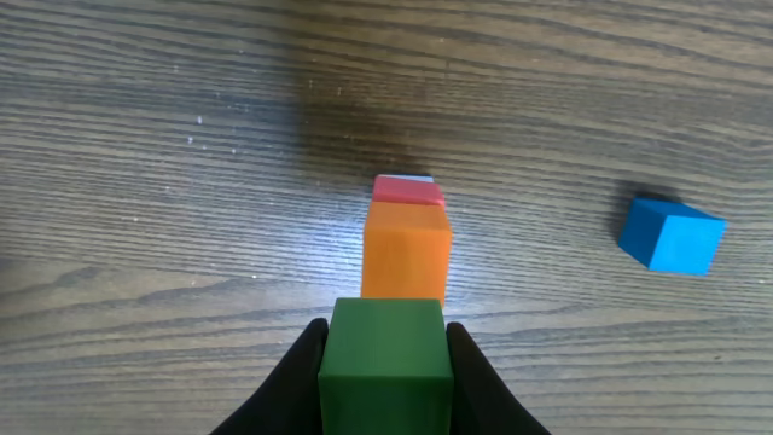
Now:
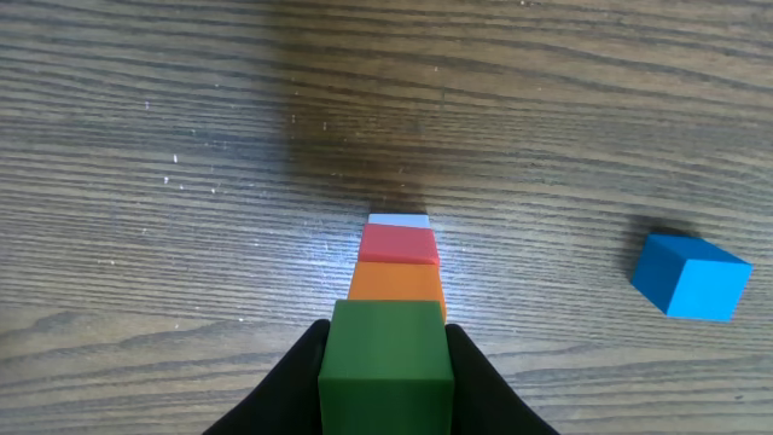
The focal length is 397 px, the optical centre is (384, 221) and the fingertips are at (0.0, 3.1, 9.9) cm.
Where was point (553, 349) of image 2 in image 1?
[546, 309]
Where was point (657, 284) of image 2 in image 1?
[641, 243]
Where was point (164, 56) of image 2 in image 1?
[194, 23]
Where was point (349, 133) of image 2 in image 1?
[361, 98]
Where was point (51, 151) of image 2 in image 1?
[84, 111]
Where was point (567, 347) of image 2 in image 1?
[559, 307]
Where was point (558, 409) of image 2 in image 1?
[550, 368]
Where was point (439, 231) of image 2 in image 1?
[442, 192]
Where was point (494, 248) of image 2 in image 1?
[493, 209]
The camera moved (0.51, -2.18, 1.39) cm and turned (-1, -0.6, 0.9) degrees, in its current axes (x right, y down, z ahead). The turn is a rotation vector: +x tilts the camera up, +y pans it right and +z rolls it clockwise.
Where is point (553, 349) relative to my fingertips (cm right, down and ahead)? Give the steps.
In image 1: (546, 309)
Lens distortion: small
With the camera's turn undone = (546, 309) rotated by (1, 0.6, -0.9) degrees = (552, 300)
Disparity in y = 300 - 349 = -49 px
Pixels from centre = 300 - 221 = 79 px
Depth = (focal length * move down - pixels from centre * move ahead) / disparity = (397 * (-2.18) - 79 * 1.39) / (-49) = (-865.46 - 109.81) / (-49) = -975.27 / (-49) = 19.9 cm
Right of the camera = (x - centre x) * depth / focal length = (553 - 384) * 19.9 / 397 = 8.5 cm
Down from the camera = (y - centre y) * depth / focal length = (349 - 221) * 19.9 / 397 = 6.4 cm
From the fingertips = (right, down, depth) - fingertips = (8.5, 6.4, 19.9) - (0.0, 3.1, 9.9) = (8.5, 3.3, 10.0) cm
If I closed now, would that point be between the fingertips? no
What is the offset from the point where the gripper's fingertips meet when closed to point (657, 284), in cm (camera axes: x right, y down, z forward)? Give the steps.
In image 1: (641, 243)
Lens distortion: small
With the camera's turn undone = (641, 243) rotated by (1, 0.6, -0.9) degrees = (647, 232)
Disparity in y = 232 - 284 = -52 px
Pixels from centre = 232 - 221 = 11 px
Depth = (focal length * move down - pixels from centre * move ahead) / disparity = (397 * (-2.18) - 11 * 1.39) / (-52) = (-865.46 - 15.29) / (-52) = -880.75 / (-52) = 16.9 cm
Right of the camera = (x - centre x) * depth / focal length = (657 - 384) * 16.9 / 397 = 11.6 cm
Down from the camera = (y - centre y) * depth / focal length = (284 - 221) * 16.9 / 397 = 2.7 cm
From the fingertips = (right, down, depth) - fingertips = (11.6, 2.7, 16.9) - (0.0, 3.1, 9.9) = (11.6, -0.4, 7.0) cm
If I closed now, would that point be between the fingertips? no
